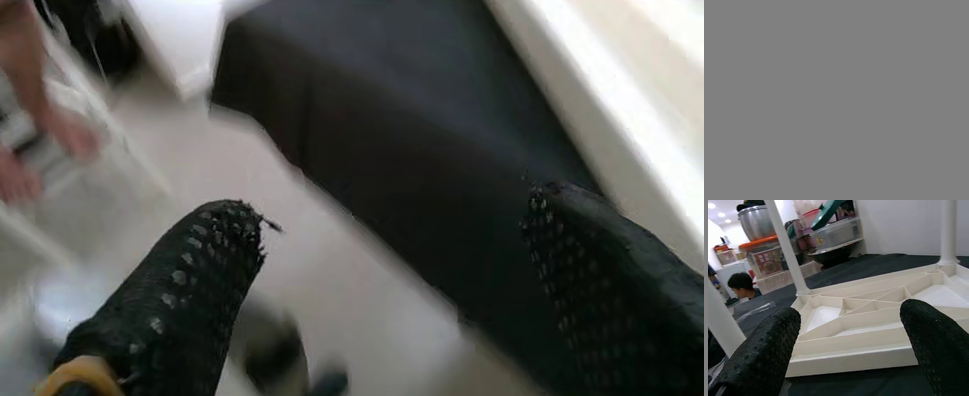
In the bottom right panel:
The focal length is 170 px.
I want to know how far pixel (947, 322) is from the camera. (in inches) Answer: 2.7 inches
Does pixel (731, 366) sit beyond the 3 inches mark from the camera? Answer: no
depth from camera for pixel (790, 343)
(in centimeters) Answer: 8.6 centimeters
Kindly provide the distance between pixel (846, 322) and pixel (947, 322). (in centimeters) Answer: 27.0 centimeters
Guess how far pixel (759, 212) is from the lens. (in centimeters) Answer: 118.6 centimeters
